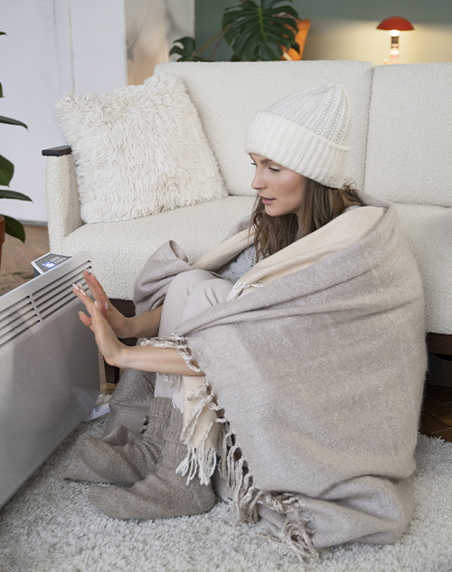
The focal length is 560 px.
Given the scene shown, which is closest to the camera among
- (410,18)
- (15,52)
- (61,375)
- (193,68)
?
(61,375)

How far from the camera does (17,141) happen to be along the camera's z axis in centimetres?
345

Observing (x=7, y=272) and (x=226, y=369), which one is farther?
(x=7, y=272)

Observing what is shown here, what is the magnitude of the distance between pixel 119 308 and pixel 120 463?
1.93 feet

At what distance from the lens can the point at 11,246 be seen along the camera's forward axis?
3.12 m

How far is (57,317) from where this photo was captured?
1.16 metres

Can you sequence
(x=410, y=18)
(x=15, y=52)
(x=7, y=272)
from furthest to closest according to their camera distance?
(x=410, y=18)
(x=15, y=52)
(x=7, y=272)

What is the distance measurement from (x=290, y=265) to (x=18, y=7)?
2.99m

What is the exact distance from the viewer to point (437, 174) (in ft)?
5.86

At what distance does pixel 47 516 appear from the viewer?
1065 millimetres

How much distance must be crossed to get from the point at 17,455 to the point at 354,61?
162cm

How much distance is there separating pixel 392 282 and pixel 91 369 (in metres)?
0.73

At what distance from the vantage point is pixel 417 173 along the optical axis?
1.80 metres

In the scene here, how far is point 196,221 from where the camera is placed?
1.62 metres

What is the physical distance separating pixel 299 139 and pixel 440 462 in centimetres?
78

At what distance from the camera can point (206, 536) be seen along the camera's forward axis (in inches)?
40.1

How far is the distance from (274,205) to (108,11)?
8.23 ft

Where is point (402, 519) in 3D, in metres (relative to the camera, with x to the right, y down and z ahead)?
(0.31, 0.41, 0.98)

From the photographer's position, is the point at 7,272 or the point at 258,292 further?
the point at 7,272

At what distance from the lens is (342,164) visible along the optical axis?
1128mm

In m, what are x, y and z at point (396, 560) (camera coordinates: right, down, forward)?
(0.29, 0.47, 0.96)

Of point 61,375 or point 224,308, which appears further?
point 61,375

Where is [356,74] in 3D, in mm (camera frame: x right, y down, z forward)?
(438, -708, 1864)
